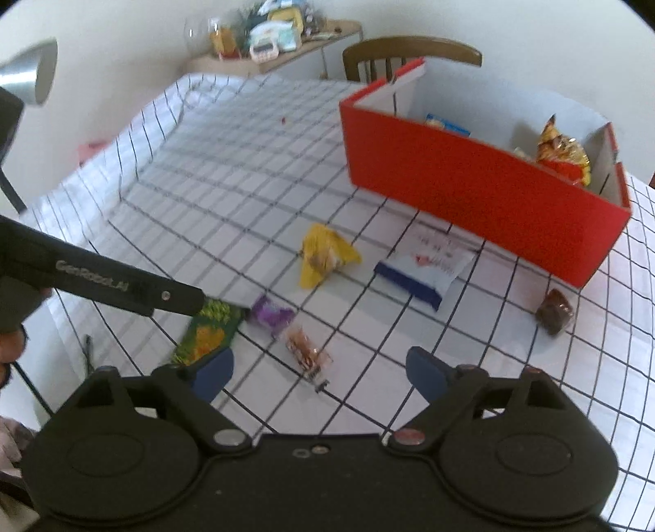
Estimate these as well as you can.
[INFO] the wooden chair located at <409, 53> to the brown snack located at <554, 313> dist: 93.4 centimetres
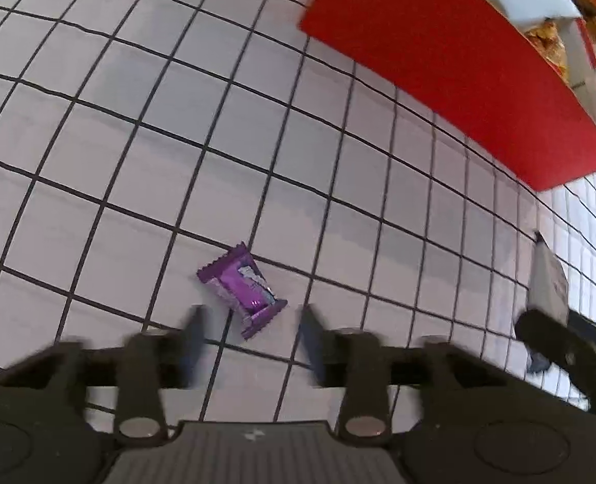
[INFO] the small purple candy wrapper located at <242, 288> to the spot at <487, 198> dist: 22.2 centimetres
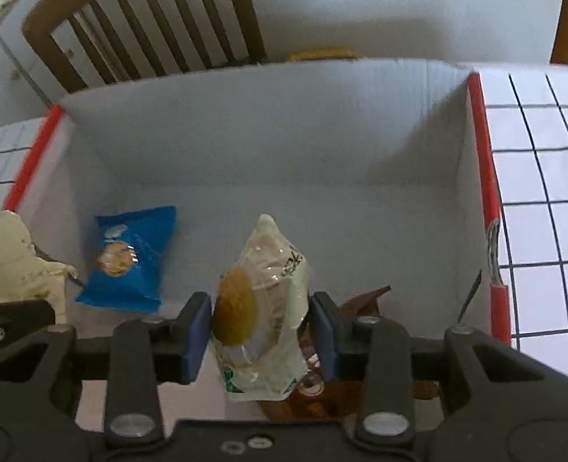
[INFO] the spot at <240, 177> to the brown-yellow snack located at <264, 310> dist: 19.9 centimetres
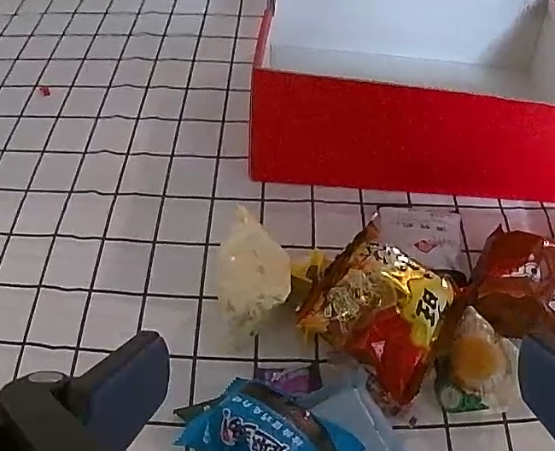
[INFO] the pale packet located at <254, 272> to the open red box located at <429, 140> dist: 16.7 centimetres
